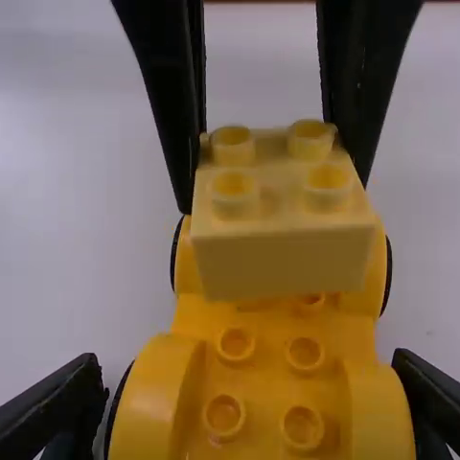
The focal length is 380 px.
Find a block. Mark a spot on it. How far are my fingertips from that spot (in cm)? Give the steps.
Where the fingertips would meet: at (246, 372), depth ≈ 9.5 cm
Block: at (286, 224), depth ≈ 6.7 cm
Ahead = object depth - fingertip depth = 6.7 - 9.5 = -2.8 cm
Right of the fingertips ≈ 0.7 cm
Down from the fingertips ≈ -3.7 cm
Total distance = √(ahead² + right² + down²) = √((-2.8)² + 0.7² + (-3.7)²) = 4.7 cm
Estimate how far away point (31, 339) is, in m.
0.113
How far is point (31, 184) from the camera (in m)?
0.164
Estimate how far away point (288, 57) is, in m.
0.253
